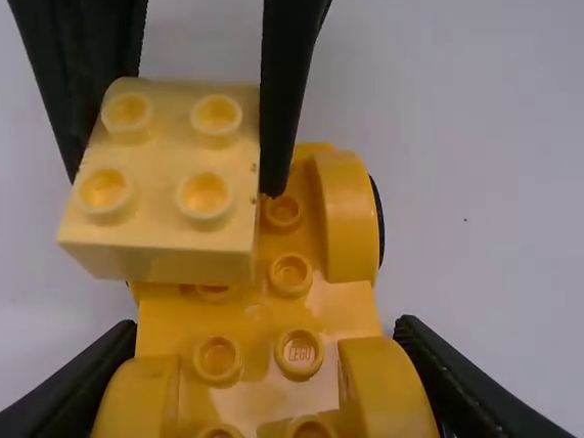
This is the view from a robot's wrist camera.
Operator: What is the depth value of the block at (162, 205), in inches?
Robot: roughly 2.7 in
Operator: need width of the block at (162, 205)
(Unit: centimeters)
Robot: roughly 3.1 cm
